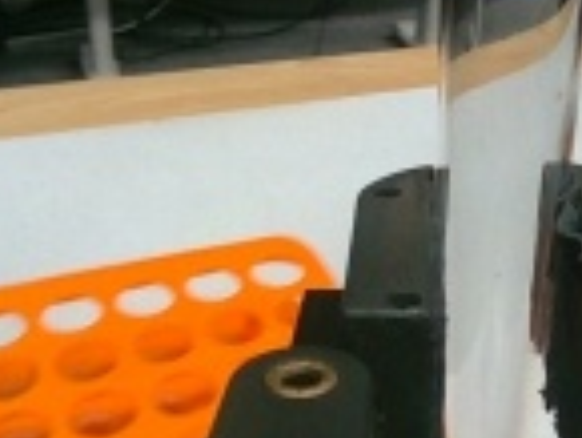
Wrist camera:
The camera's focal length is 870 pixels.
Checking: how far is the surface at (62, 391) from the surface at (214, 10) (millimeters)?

2057 millimeters

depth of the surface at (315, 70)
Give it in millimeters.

594 millimeters

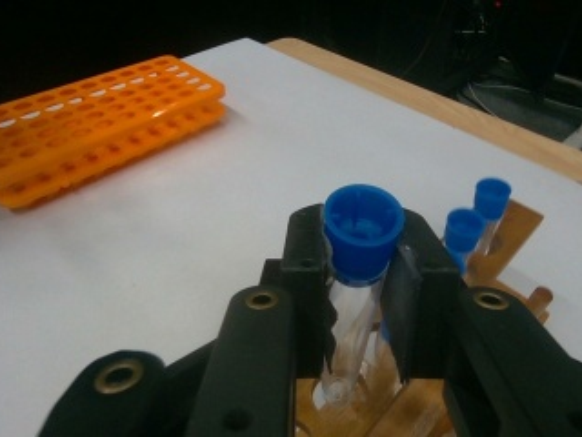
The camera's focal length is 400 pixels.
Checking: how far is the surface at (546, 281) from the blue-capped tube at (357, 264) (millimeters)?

281 millimeters

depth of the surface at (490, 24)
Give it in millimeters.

1744 millimeters

